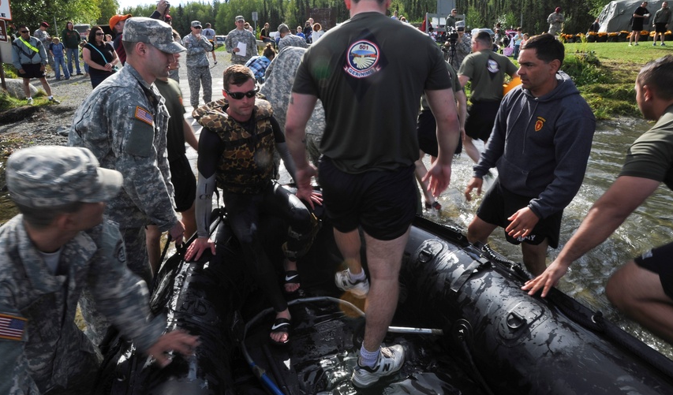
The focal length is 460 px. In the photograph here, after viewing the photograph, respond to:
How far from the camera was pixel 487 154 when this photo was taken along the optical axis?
12.3 ft

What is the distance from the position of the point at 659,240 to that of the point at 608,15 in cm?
3251

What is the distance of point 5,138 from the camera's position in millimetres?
10057

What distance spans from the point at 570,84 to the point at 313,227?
2.07 metres

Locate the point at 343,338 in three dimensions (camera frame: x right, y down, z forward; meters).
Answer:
(0.05, 1.03, 3.42)

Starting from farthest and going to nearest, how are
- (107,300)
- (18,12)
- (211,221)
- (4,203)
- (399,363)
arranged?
(18,12) → (4,203) → (211,221) → (399,363) → (107,300)

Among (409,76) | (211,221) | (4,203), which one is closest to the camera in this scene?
(409,76)

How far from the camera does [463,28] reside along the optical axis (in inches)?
508

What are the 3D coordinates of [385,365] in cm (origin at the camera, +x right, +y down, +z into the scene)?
(30, 101, 281)

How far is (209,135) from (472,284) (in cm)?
202

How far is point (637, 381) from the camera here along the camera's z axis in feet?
7.17

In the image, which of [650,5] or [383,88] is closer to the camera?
[383,88]

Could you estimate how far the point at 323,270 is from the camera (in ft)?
13.5

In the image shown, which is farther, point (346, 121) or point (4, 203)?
point (4, 203)

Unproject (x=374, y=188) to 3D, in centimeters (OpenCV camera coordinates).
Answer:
(20, -5, 248)

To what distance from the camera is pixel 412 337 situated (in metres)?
3.36

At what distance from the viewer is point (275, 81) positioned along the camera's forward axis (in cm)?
483

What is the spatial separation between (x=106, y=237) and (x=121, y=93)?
1082 mm

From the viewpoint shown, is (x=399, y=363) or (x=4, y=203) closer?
(x=399, y=363)

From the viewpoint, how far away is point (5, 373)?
155 centimetres

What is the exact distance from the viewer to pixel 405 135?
8.01ft

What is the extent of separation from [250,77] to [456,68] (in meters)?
11.3

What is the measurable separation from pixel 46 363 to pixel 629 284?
9.54 ft
